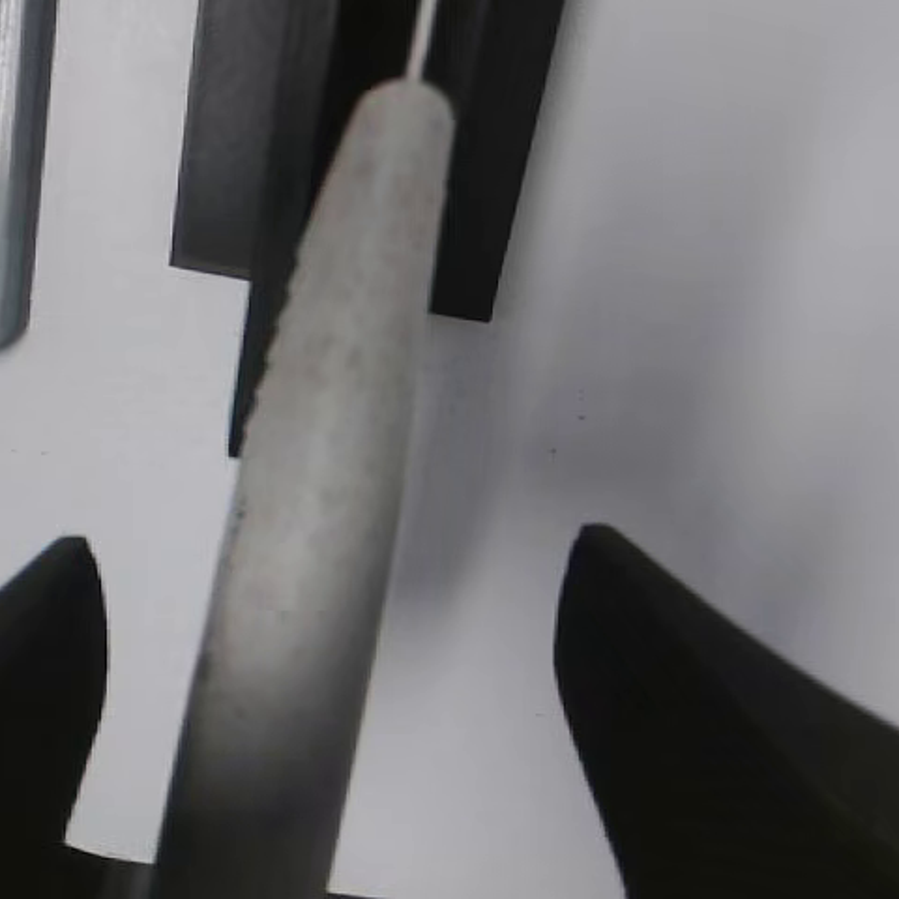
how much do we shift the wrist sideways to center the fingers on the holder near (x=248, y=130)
1.7 cm left
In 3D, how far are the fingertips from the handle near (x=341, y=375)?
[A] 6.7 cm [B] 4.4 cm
B
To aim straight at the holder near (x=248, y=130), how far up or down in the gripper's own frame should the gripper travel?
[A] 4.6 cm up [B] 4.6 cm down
A
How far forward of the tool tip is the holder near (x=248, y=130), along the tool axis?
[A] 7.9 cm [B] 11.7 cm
B
